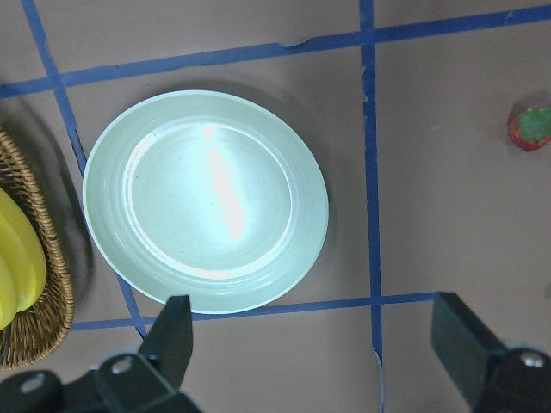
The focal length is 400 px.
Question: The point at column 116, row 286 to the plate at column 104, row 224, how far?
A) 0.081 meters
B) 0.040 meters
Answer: A

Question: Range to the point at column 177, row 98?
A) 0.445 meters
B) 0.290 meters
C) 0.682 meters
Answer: B

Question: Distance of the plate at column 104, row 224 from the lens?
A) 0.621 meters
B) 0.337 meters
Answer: B

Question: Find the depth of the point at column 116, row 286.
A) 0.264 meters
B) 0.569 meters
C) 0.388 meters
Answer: C

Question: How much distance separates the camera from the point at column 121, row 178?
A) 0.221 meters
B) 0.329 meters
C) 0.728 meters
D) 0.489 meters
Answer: B

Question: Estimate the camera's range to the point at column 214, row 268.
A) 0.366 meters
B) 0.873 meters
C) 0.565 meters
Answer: A

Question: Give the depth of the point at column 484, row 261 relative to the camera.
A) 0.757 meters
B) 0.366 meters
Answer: B

